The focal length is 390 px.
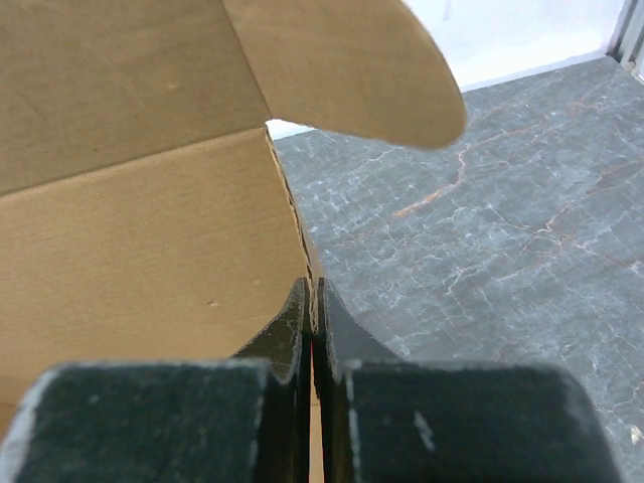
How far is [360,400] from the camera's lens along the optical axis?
33 mm

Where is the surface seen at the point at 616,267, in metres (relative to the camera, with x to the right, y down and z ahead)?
(0.234, 0.020, 0.308)

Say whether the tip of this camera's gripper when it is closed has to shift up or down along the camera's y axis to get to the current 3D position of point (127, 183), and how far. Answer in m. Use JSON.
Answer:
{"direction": "up", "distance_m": 0.038}

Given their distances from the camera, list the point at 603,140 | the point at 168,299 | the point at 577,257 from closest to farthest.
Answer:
the point at 168,299, the point at 577,257, the point at 603,140

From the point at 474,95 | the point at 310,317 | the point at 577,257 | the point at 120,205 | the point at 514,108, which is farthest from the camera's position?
the point at 474,95

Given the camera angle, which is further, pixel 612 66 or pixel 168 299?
pixel 612 66

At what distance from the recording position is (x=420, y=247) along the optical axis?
0.360 meters

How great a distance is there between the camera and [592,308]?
0.963 ft

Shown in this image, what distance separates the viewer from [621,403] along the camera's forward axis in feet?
0.835

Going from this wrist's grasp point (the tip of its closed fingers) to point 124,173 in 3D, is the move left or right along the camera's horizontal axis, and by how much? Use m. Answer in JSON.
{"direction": "left", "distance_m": 0.063}

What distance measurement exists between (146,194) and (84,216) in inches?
1.09

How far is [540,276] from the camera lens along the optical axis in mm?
317

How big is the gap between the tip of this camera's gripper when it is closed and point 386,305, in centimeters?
19.7

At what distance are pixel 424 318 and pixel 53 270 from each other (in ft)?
0.839

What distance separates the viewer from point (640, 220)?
326 mm

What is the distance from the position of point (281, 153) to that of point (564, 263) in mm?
323

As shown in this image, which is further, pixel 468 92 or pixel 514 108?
pixel 468 92

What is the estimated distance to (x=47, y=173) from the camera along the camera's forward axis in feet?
0.421

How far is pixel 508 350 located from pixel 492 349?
1.1 centimetres

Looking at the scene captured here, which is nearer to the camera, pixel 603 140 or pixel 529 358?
pixel 529 358

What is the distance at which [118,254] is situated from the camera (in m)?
0.157

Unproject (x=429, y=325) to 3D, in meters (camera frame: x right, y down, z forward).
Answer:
(0.087, 0.067, 0.315)

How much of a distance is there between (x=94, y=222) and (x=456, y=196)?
32.5 centimetres

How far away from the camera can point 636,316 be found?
0.283m

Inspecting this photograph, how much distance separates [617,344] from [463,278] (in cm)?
11.4

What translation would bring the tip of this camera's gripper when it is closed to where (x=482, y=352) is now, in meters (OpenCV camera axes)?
(0.124, 0.065, 0.144)

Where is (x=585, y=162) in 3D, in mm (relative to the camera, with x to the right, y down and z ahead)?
(254, -76, 374)
